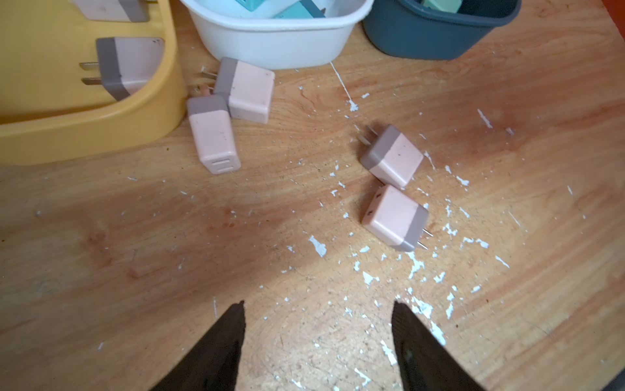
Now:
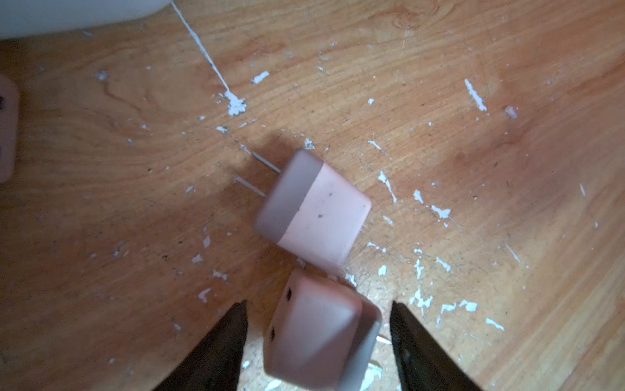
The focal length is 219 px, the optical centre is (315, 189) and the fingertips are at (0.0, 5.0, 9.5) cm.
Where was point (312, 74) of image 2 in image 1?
[389, 96]
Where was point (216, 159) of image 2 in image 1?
[343, 129]
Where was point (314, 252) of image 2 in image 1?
[395, 171]
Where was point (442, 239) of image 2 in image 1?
[463, 197]
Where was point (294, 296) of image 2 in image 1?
[383, 193]
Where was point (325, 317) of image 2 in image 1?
[401, 202]
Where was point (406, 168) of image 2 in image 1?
[441, 152]
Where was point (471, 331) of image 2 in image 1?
[484, 260]
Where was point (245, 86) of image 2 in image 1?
[358, 98]
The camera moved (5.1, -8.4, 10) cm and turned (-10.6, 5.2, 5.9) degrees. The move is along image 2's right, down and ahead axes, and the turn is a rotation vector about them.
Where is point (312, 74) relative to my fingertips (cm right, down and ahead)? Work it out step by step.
Match in image 1: (389, 96)
Lens distortion: small
With the camera's turn undone = (389, 96) rotated by (10.6, -5.2, -5.9) degrees = (361, 40)
Parallax in x = 361 - 312 = 49 px
Pixels from centre = 361 - 315 = 46 px
Depth = (focal length * move right - pixels from centre * move ahead) / parallax = (219 * 5.1 - 46 * 10) / 49 = (1116.9 - 460) / 49 = 656.9 / 49 = 13.4 cm
Right of the camera: about -0.2 cm
Down from the camera: about -6.6 cm
From the fingertips = (right, down, depth) - fingertips = (-0.2, -6.6, 13.4) - (0.0, 5.0, 9.5) = (-0.2, -11.6, 3.9) cm
Between the fingers? no
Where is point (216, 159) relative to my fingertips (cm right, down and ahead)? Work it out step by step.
Match in image 1: (343, 129)
Lens distortion: small
With the camera's turn undone = (343, 129) rotated by (10.6, -5.2, -5.9) degrees = (315, 81)
Parallax in x = 315 - 216 = 99 px
Pixels from centre = 315 - 315 = 0 px
Depth = (focal length * move right - pixels from centre * move ahead) / parallax = (219 * 5.1 - 0 * 10) / 99 = (1116.9 - 0) / 99 = 1116.9 / 99 = 11.3 cm
Right of the camera = (x - centre x) * depth / focal length = (216 - 315) * 11.3 / 219 = -5.1 cm
Down from the camera = (y - centre y) * depth / focal length = (159 - 189) * 11.3 / 219 = -1.5 cm
From the fingertips = (right, down, depth) - fingertips = (-5.1, -1.5, 11.3) - (0.0, 5.0, 9.5) = (-5.1, -6.5, 1.8) cm
Between the fingers? no
